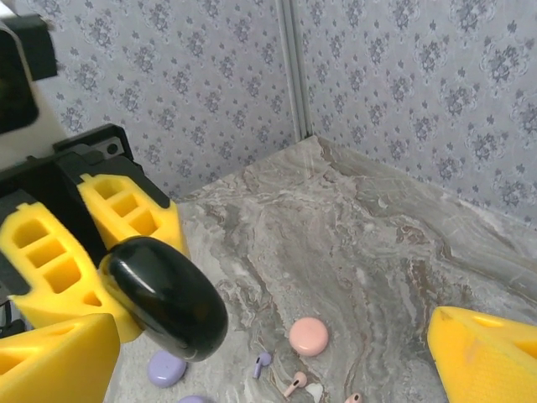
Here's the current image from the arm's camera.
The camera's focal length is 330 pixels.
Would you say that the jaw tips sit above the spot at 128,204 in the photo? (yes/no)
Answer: No
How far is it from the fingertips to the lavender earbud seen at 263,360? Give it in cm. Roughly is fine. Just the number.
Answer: 35
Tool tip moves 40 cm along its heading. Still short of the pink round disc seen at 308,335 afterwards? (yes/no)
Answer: No
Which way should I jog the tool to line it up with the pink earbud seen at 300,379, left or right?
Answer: right
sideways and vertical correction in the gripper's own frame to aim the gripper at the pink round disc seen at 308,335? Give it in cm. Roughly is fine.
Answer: 5 right / 25 down
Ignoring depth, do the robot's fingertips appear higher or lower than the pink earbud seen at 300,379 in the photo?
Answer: Higher
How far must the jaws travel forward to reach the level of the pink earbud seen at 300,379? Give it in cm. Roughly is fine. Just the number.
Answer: 18
